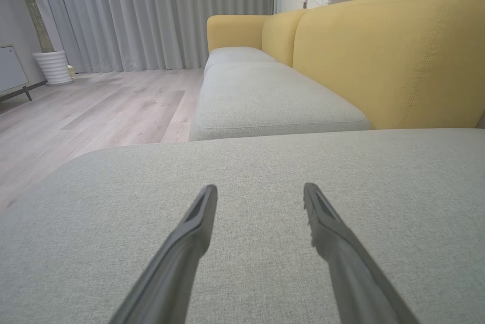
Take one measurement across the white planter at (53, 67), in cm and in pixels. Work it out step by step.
Real size ≈ 28.4 cm
Endpoints: (42, 71), (67, 63)
Apparent size = sqrt((67 - 42)^2 + (71 - 63)^2) = 26 px
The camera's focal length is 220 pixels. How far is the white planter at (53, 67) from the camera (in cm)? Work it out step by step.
Depth = focal length * real size / apparent size = 220 * 28.4 / 26 = 240.3 cm
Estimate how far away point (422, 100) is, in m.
0.591
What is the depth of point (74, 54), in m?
3.056
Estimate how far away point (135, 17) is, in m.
2.971
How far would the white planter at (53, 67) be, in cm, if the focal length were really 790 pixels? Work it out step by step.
Depth = focal length * real size / apparent size = 790 * 28.4 / 26 = 862.9 cm
